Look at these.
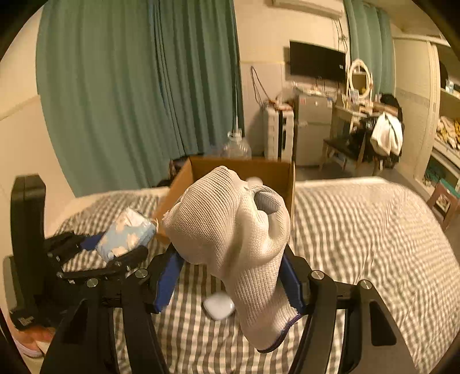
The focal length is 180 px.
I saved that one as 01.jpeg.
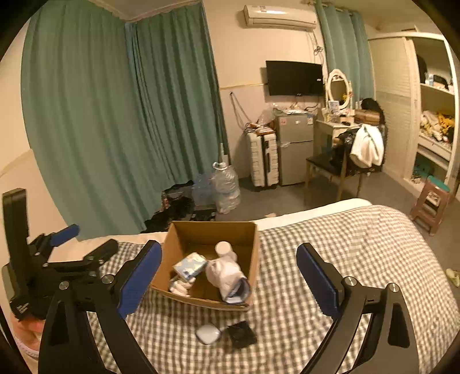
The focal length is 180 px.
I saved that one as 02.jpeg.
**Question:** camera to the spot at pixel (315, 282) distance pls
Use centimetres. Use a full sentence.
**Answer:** The scene depth at the spot at pixel (315, 282) is 8.2 cm.

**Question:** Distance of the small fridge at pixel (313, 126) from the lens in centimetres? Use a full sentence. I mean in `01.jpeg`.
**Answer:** The camera is separated from the small fridge at pixel (313, 126) by 150.8 cm.

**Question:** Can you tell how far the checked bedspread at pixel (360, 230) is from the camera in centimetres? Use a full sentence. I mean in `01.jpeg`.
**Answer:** The checked bedspread at pixel (360, 230) has a depth from the camera of 28.1 cm.

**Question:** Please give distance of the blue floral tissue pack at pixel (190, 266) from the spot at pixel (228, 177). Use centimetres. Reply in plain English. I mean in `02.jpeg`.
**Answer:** Straight-line distance, the blue floral tissue pack at pixel (190, 266) to the spot at pixel (228, 177): 123.5 cm.

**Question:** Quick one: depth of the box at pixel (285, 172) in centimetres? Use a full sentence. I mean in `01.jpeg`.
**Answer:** The box at pixel (285, 172) is at a depth of 31.6 cm.

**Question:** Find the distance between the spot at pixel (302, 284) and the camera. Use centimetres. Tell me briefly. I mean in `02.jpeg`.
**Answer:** The spot at pixel (302, 284) sits 33.0 cm from the camera.

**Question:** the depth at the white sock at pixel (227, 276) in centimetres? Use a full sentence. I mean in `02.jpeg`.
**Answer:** The estimated depth of the white sock at pixel (227, 276) from the camera is 28.8 cm.

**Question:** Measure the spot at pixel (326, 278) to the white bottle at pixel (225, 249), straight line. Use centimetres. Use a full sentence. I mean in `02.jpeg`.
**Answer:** Measured in 3D, the distance from the spot at pixel (326, 278) to the white bottle at pixel (225, 249) is 29.1 cm.

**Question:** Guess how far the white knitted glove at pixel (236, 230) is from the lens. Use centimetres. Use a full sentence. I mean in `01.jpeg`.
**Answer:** Judging by eye, the white knitted glove at pixel (236, 230) is 8.7 cm from the camera.

